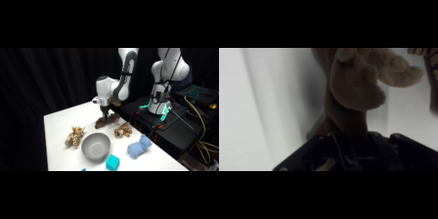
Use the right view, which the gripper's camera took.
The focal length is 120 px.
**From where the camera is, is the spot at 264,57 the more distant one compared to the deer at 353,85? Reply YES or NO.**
YES.

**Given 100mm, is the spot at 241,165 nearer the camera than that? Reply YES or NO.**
NO.

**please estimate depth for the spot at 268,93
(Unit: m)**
Around 0.174m.

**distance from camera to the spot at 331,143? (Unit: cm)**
Around 11.2cm.

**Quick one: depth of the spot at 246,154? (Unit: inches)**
Around 8.1in.

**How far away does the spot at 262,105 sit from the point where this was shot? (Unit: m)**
Around 0.179m.

